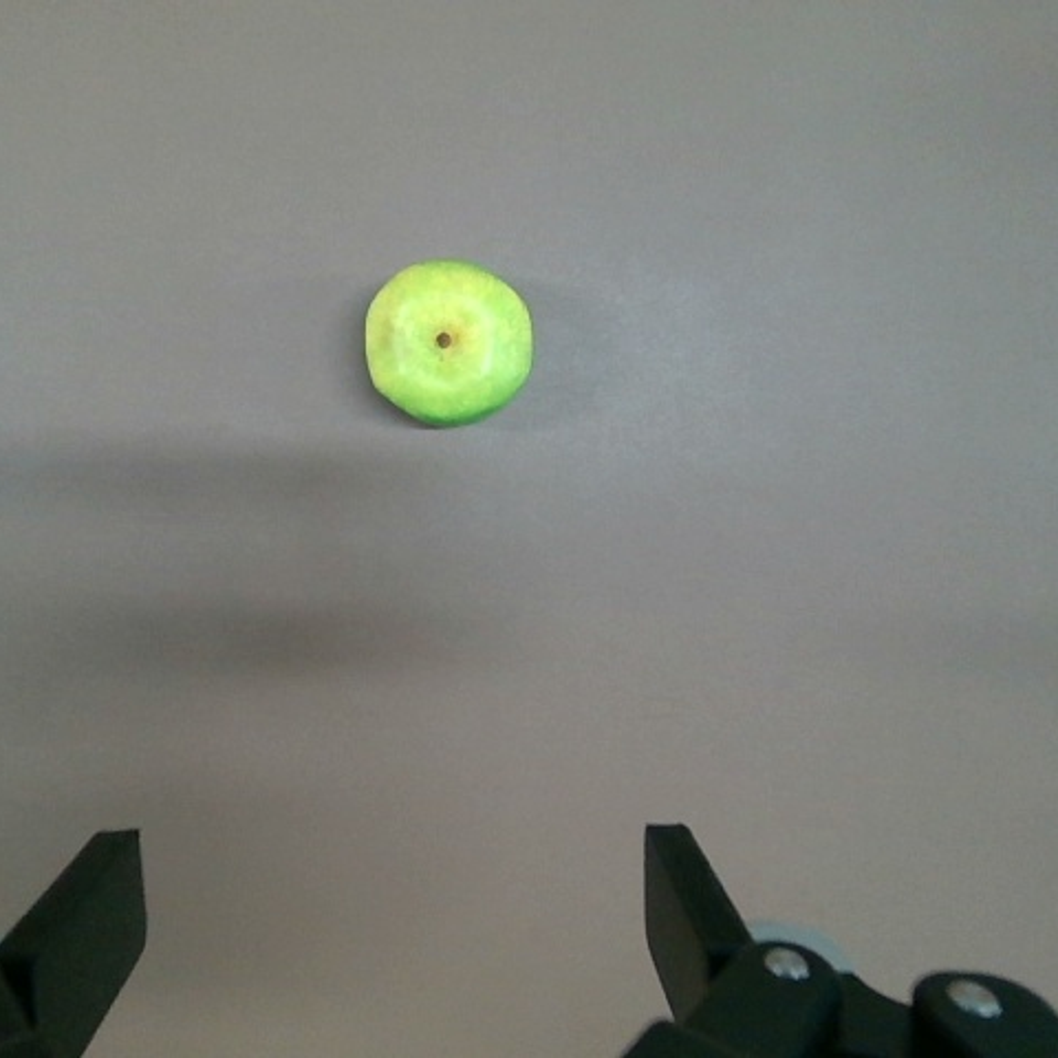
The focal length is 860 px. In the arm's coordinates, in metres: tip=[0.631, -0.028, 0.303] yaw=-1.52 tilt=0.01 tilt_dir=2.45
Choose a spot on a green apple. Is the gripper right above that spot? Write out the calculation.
Green apple: pixel (448, 325)
Going straight down, the gripper lands at: (428, 575)
Error right in the image ≈ 0.012 m
Error up in the image ≈ 0.126 m
Image right, in the arm's axes = (cos(yaw), sin(yaw)) = (cos(-1.52), sin(-1.52)) = (0.051, -0.999)
Image up, in the arm's axes = (-sin(yaw), cos(yaw)) = (0.999, 0.051)
Move = error right × image right + error up × image up = 0.012 × (0.051, -0.999) + 0.126 × (0.999, 0.051) = (0.126, -0.006) m
Goal = tip + move = (0.631, -0.028) + (0.126, -0.006) = (0.757, -0.034) m
Length of the move = √(0.126² + (-0.006)²) = 0.126 m
Lined up (within 0.02 m)? 0.126 ≥ 0.02, so no
